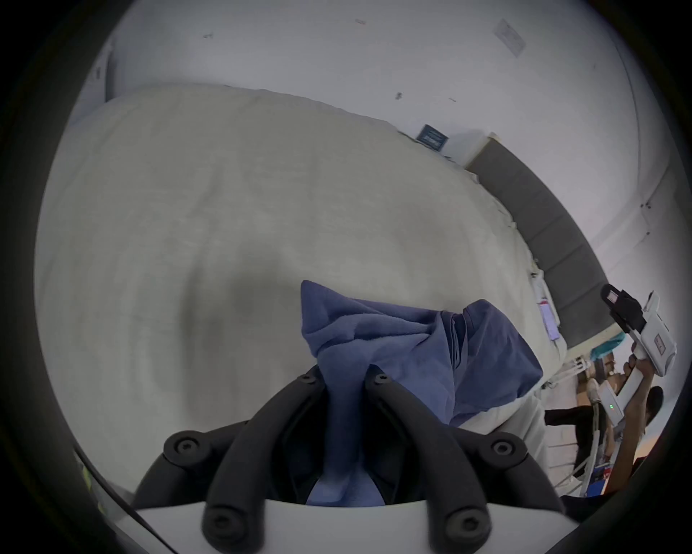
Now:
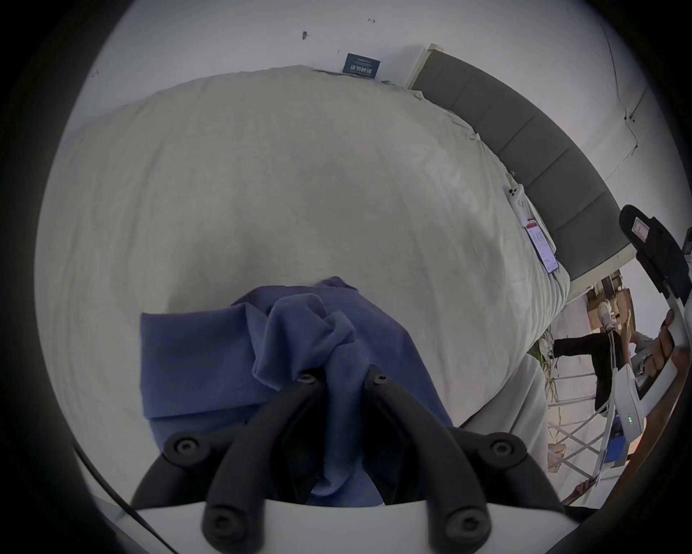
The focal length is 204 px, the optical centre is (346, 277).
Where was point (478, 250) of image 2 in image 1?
[511, 312]
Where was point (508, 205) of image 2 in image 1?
[529, 285]
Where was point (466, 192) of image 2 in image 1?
[506, 271]
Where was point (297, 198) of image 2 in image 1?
[430, 253]
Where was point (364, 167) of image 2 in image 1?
[456, 241]
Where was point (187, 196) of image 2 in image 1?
[361, 219]
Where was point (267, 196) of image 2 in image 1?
[414, 244]
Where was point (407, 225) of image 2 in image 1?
[479, 287]
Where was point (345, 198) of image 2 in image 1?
[451, 261]
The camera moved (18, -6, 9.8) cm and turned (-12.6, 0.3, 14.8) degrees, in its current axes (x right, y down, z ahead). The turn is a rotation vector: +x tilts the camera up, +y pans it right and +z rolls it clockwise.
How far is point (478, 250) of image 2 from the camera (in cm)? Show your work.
In image 1: (511, 312)
Lens distortion: too large to triangulate
Depth by eye ~ 29.8 cm
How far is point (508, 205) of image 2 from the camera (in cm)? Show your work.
In image 1: (529, 285)
Lens distortion: too large to triangulate
Depth by eye ~ 41.7 cm
